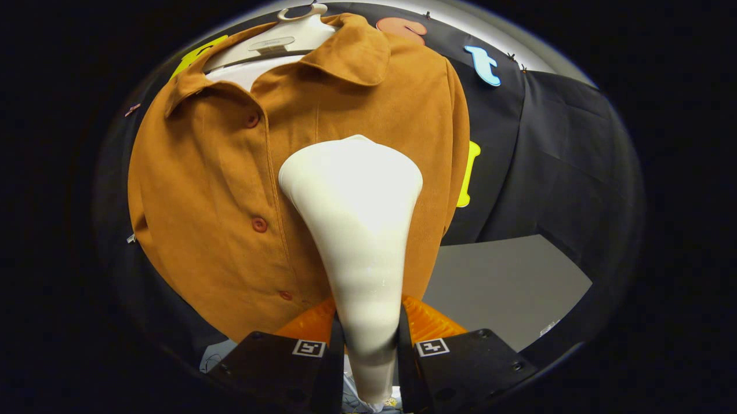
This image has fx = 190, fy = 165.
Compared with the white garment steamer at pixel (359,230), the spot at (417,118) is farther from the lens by 4.5 cm.
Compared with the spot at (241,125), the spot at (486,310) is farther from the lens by 9.3 cm.
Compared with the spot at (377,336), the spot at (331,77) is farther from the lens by 2.2 cm.
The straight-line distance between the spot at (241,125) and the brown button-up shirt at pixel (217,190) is 6.5 cm.
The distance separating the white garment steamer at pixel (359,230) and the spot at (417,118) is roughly 11.9 cm.
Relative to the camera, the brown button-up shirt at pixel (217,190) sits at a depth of 12.3 cm.
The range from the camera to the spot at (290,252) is 15.2 cm.
